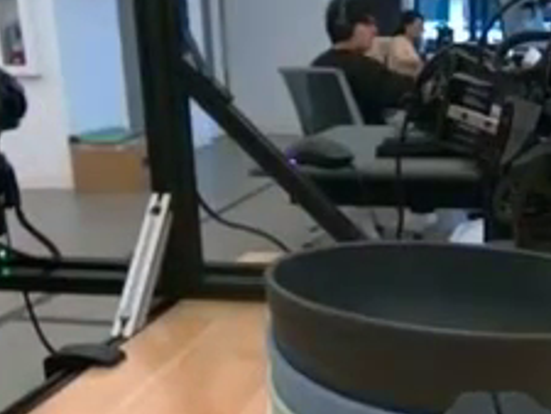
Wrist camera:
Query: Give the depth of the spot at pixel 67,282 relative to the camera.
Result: Maybe 0.877 m.
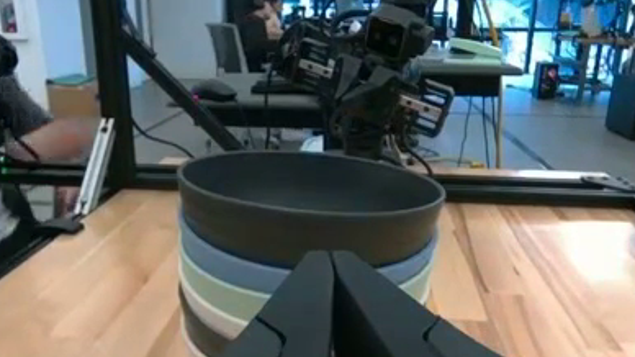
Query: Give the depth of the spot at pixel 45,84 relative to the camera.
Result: Maybe 5.030 m.
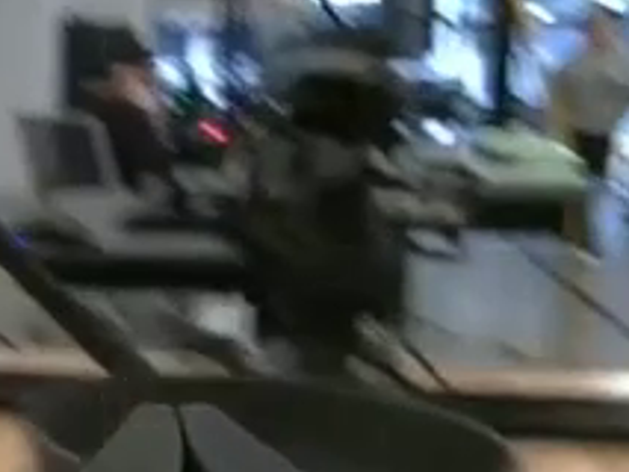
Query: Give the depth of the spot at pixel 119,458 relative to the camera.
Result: Maybe 0.088 m.
